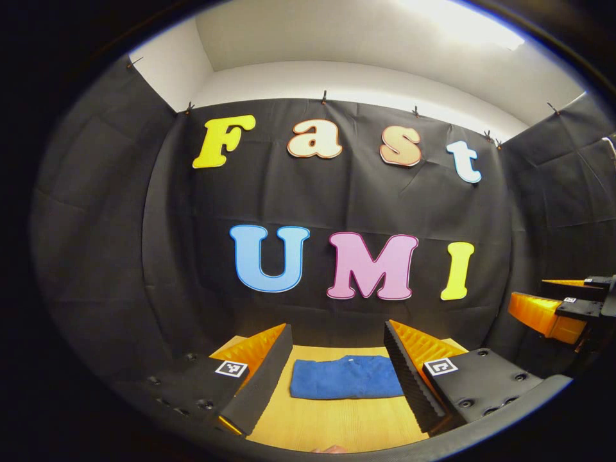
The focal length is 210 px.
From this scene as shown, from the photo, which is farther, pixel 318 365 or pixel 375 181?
pixel 375 181

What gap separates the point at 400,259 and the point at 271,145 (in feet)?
2.652

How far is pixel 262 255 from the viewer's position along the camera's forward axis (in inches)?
32.72

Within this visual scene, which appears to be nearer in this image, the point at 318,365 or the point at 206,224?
the point at 318,365

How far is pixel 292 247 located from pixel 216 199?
16.87 inches

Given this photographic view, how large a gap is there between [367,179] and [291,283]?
0.586 meters

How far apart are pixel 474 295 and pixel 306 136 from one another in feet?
3.933

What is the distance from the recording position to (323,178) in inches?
33.22

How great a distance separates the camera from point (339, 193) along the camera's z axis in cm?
83.3

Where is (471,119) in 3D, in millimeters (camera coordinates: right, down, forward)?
(1092, -915, 881)

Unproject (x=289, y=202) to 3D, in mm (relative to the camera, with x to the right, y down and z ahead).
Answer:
(-80, -134, 842)

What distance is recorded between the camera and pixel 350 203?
81.9 cm

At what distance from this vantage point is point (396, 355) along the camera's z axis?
86mm

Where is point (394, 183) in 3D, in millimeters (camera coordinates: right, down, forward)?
(368, -236, 811)

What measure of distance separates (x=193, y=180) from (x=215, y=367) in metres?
1.034

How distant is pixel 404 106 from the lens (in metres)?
0.928

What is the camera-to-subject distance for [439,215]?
30.17 inches

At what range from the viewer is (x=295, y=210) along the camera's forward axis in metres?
0.838

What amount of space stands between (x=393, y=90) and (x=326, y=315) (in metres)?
1.565

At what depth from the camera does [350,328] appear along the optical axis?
792mm
